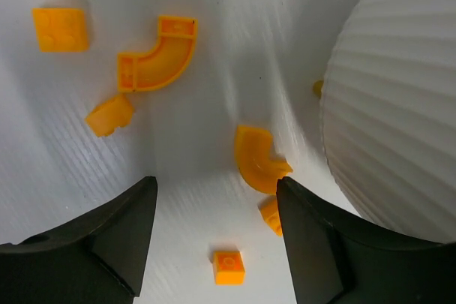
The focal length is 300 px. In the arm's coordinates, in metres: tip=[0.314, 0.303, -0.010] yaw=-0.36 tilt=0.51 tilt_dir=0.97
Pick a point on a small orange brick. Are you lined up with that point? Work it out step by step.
Small orange brick: pixel (228, 268)
Spot straight below the gripper: (214, 178)
Gap right in the picture ≈ 0.005 m
Gap up in the picture ≈ -0.051 m
Picture right, in the arm's axes = (cos(yaw), sin(yaw)) = (cos(-0.36), sin(-0.36)) = (0.936, -0.352)
Picture up, in the arm's axes = (-sin(yaw), cos(yaw)) = (0.352, 0.936)
Move = gap right × picture right + gap up × picture up = 0.005 × (0.936, -0.352) + (-0.051) × (0.352, 0.936) = (-0.013, -0.049) m
Goal = tip + move = (0.314, 0.303) + (-0.013, -0.049) = (0.301, 0.254) m
Length of the move = √((-0.013)² + (-0.049)²) = 0.051 m
Lined up (within 0.02 m)? 0.051 ≥ 0.02, so no
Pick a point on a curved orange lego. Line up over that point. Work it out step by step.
Curved orange lego: pixel (148, 71)
Spot straight below the gripper: (214, 178)
Gap right in the picture ≈ -0.029 m
Gap up in the picture ≈ 0.056 m
Picture right, in the arm's axes = (cos(yaw), sin(yaw)) = (cos(-0.36), sin(-0.36)) = (0.936, -0.352)
Picture up, in the arm's axes = (-sin(yaw), cos(yaw)) = (0.352, 0.936)
Move = gap right × picture right + gap up × picture up = -0.029 × (0.936, -0.352) + 0.056 × (0.352, 0.936) = (-0.007, 0.063) m
Goal = tip + move = (0.314, 0.303) + (-0.007, 0.063) = (0.307, 0.366) m
Length of the move = √((-0.007)² + 0.063²) = 0.063 m
Lined up before the move (within 0.02 m)? 0.063 ≥ 0.02, so no
